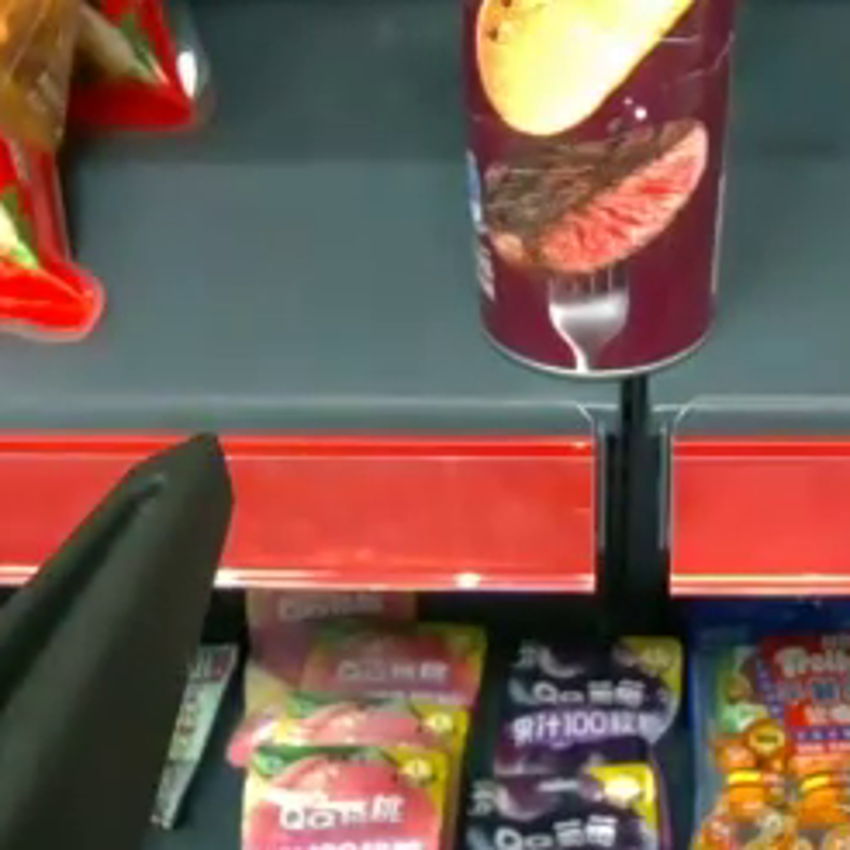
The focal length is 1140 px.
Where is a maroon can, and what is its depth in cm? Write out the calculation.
Location: (592, 133)
Endpoints: (468, 134), (723, 134)
Span in the image = 723 - 468 = 255 px
Actual span: about 6.0 cm
Depth = focal length * actual span / span in the image = 1140 * 6.0 / 255 = 26.8 cm
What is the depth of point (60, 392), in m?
0.299
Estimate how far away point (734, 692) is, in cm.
69.1
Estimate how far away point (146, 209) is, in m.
0.368
